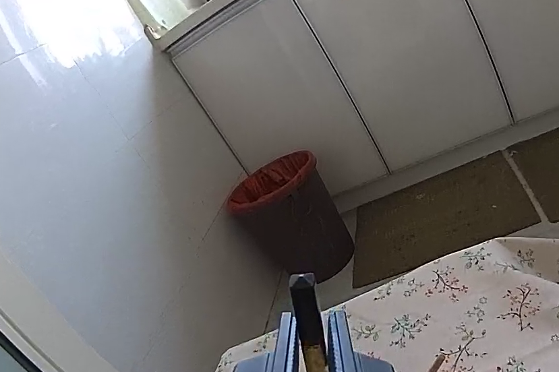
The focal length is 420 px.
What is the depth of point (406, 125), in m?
1.132
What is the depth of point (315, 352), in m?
0.111
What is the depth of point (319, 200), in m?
1.057
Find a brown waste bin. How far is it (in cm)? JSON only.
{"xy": [283, 203], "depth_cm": 99.4}
